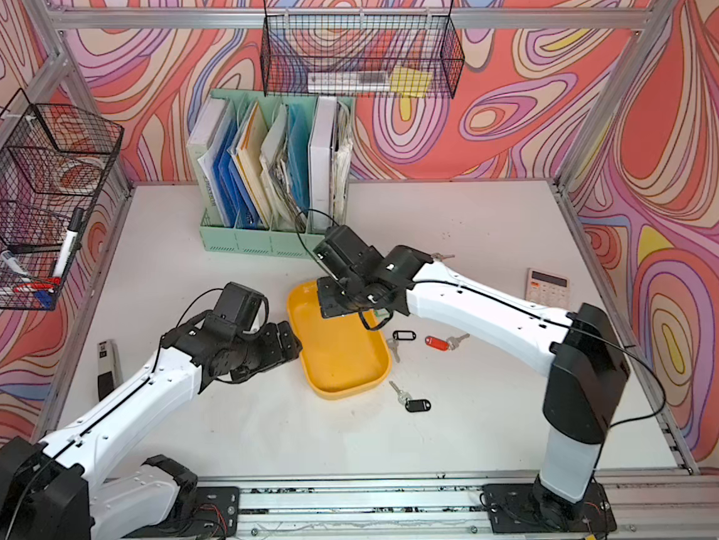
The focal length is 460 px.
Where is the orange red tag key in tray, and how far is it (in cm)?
(442, 346), 92.9 cm
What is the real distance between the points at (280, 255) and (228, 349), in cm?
46.0
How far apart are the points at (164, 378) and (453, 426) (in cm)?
55.3
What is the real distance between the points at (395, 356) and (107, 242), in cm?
76.8
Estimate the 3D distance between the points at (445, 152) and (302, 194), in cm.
41.5
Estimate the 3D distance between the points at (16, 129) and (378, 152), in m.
0.786
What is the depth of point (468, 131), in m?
1.158
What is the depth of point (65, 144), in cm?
100.4
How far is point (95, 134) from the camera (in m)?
0.878
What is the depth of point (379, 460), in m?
0.815
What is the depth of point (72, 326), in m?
1.021
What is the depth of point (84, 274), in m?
1.076
